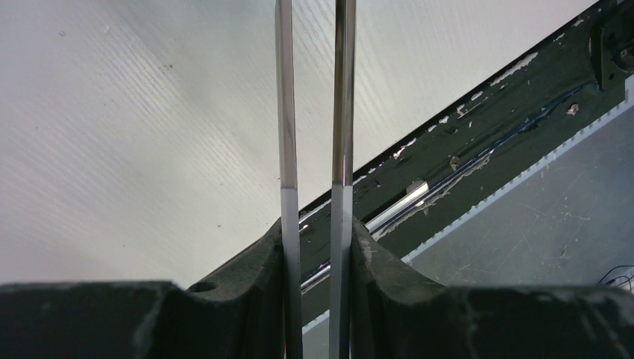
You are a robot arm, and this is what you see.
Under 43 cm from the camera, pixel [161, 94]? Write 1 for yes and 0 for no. 1
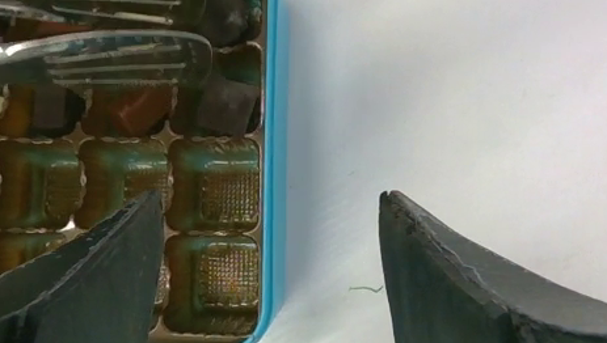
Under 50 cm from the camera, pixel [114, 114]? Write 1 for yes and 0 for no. 1
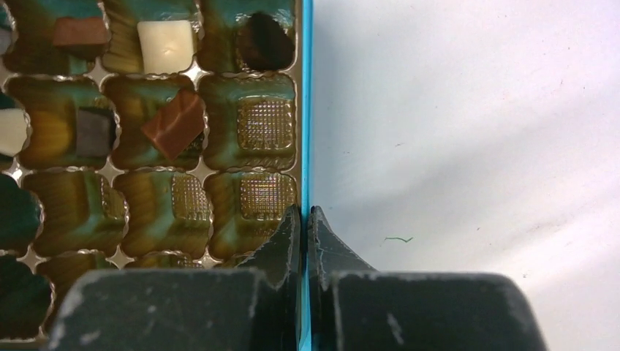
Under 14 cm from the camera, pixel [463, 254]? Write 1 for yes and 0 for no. 0
